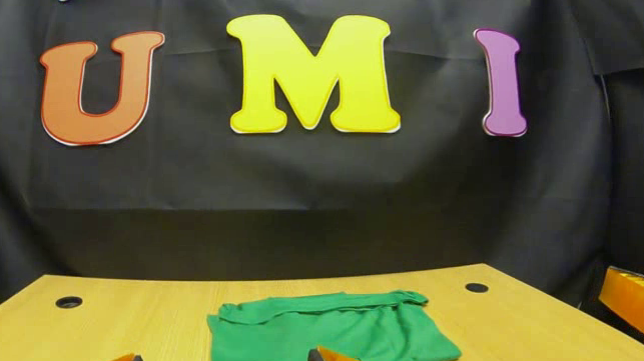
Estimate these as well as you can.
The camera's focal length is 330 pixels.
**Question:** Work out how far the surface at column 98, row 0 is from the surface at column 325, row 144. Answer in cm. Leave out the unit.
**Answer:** 66.1

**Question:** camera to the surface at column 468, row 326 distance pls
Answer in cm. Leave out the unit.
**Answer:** 45.6

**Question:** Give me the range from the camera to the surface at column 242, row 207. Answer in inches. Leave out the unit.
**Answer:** 23.7

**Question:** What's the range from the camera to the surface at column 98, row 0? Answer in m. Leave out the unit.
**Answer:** 0.514

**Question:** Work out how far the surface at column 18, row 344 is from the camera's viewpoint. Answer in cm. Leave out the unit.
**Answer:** 24.3

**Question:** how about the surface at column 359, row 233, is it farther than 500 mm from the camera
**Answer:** Yes

